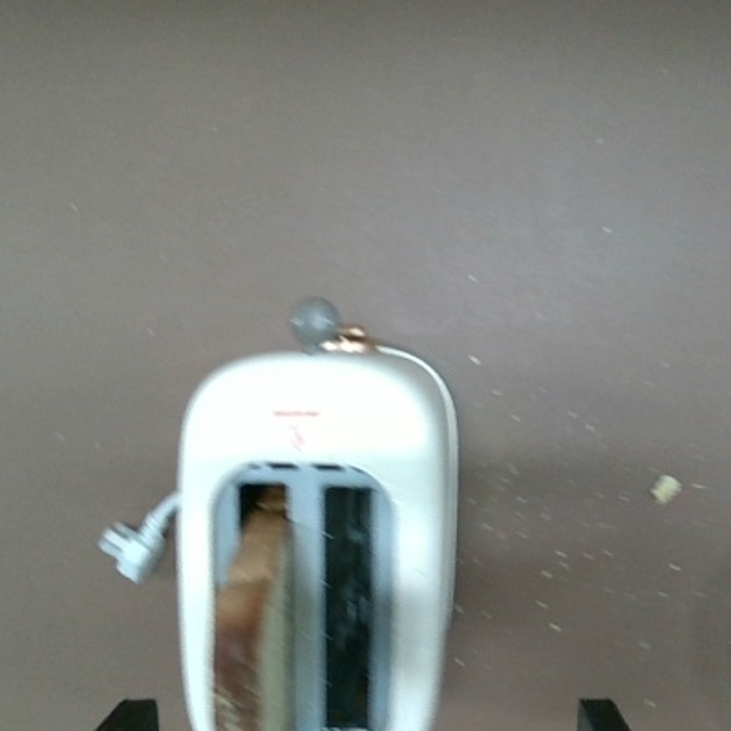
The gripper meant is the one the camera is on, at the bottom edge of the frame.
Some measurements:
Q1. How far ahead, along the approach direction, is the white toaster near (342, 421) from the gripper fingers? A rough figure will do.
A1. 17 cm

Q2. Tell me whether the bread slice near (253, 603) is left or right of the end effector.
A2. left

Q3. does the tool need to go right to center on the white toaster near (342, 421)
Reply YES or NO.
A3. NO

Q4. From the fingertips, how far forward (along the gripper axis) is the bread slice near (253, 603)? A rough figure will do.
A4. 12 cm

